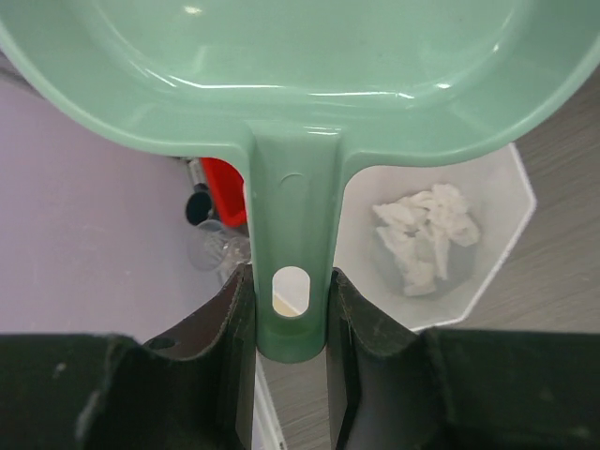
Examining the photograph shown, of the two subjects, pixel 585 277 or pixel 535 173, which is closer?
pixel 585 277

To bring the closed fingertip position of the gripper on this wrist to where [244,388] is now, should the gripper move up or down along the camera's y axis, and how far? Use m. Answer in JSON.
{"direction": "down", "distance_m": 0.020}

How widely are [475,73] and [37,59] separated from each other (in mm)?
107

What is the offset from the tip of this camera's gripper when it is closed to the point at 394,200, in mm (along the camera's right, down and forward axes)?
(143, -59, 402)

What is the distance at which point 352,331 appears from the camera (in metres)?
0.08

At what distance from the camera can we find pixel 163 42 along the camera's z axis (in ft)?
0.31

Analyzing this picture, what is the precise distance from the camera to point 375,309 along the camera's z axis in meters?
0.10

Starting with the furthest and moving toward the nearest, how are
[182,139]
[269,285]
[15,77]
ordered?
[15,77] > [269,285] > [182,139]

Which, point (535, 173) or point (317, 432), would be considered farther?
point (317, 432)

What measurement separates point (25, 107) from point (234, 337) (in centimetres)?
62.8

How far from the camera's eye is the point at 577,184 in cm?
46.2

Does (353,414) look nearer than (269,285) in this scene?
Yes

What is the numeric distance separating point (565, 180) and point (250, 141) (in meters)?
0.52

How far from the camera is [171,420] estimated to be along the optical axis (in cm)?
4.7

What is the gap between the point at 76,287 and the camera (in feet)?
1.53

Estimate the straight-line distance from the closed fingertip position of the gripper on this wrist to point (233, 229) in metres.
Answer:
0.49

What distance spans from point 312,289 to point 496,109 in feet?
0.24

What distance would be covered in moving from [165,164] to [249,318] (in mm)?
745

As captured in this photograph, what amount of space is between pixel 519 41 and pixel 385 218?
47.3cm

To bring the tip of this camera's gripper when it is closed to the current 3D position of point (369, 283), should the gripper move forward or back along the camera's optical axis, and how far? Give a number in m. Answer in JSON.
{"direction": "forward", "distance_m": 0.405}

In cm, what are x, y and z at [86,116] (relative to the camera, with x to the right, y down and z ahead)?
(-5.2, -2.7, 8.8)

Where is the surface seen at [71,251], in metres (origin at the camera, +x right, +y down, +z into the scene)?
(-0.305, 0.033, 0.486)

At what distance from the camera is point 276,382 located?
1.928 ft

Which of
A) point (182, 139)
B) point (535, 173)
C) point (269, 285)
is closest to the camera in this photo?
point (182, 139)

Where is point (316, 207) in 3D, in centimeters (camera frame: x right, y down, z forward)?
(0.4, -0.5, 10.3)

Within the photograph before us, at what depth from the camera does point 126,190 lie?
0.63 meters

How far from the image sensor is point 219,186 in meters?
0.63
